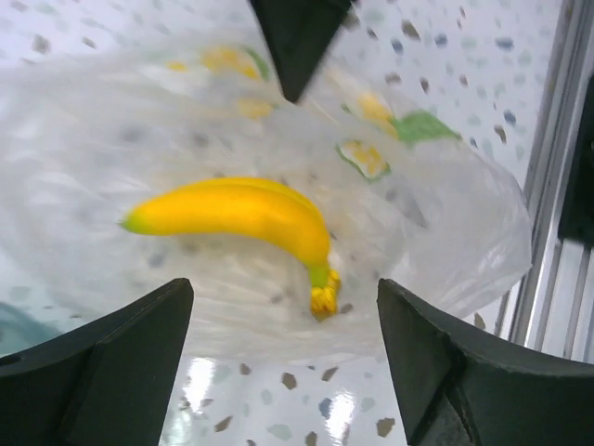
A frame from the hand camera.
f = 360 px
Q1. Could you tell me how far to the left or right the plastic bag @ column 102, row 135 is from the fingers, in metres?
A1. That's 0.193 metres to the left.

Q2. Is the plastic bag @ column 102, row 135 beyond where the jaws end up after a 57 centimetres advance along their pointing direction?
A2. No.

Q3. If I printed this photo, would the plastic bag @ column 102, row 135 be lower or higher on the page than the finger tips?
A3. The plastic bag @ column 102, row 135 is higher in the photo.

